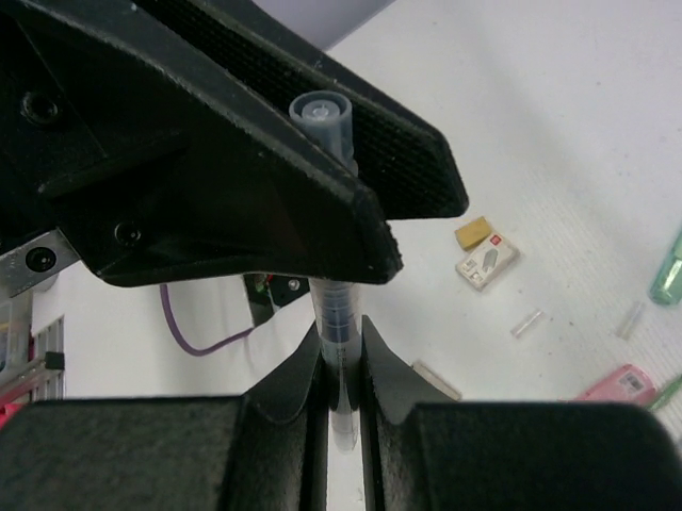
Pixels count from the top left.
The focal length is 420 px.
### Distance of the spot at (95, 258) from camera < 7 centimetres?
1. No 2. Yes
1.

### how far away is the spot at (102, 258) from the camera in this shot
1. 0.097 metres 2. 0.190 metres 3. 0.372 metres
1.

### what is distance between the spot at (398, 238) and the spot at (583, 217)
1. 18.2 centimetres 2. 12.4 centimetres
1.

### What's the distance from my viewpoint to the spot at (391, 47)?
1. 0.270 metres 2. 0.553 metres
2.

